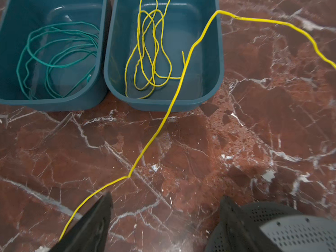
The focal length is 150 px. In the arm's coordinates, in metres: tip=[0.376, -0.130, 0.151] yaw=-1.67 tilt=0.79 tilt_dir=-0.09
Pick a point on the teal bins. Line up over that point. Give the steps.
Teal bins: pixel (43, 101)
Spot straight below the gripper: (164, 186)
Error right in the picture ≈ -0.158 m
Error up in the picture ≈ 0.103 m
Picture right, in the arm's axes = (cos(yaw), sin(yaw)) = (cos(-1.67), sin(-1.67)) = (-0.099, -0.995)
Picture up, in the arm's axes = (-sin(yaw), cos(yaw)) = (0.995, -0.099)
Move = error right * picture right + error up * picture up = -0.158 * (-0.099, -0.995) + 0.103 * (0.995, -0.099) = (0.118, 0.147) m
Target = tip + move = (0.376, -0.130) + (0.118, 0.147) = (0.494, 0.017) m
Distance to move = sqrt(0.118^2 + 0.147^2) = 0.189 m
Lined up to begin with (within 0.02 m)? 0.189 >= 0.02, so no
